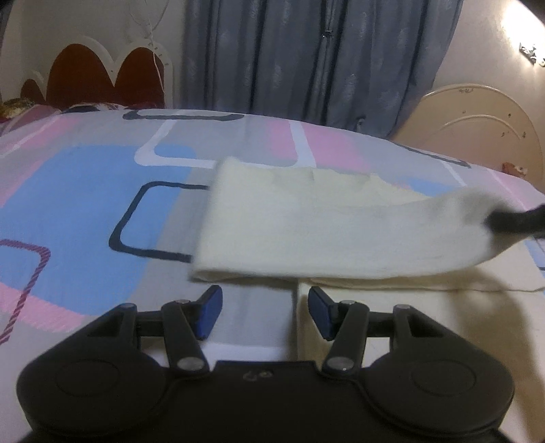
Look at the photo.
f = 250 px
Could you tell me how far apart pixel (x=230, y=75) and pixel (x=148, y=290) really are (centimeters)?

119.4

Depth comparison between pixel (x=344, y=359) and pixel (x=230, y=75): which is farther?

pixel (x=230, y=75)

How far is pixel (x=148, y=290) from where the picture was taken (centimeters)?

16.0

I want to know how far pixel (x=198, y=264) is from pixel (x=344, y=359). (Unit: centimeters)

12.2

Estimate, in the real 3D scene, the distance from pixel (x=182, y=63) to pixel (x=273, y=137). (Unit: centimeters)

107.5

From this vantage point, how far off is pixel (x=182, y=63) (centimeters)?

104.5

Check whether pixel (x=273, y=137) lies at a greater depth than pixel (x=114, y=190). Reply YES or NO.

YES

